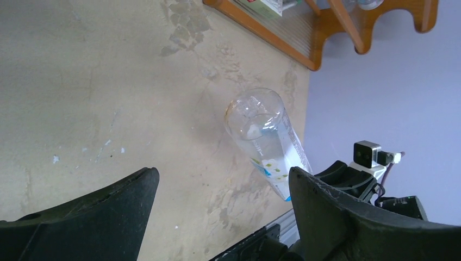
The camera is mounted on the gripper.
Along the gripper's pointing direction, the bottle @ (x=256, y=120) lies ahead of the fingertips by 8.2 cm.
For alignment with the bottle @ (x=256, y=120), the direction of travel is right.
